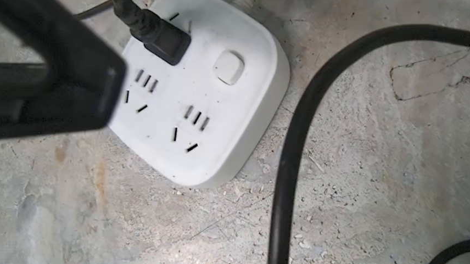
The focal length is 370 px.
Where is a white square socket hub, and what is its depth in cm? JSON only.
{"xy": [197, 108], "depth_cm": 20.9}
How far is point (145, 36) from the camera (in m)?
0.197
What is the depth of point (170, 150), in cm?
21.0
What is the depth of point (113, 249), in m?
0.246
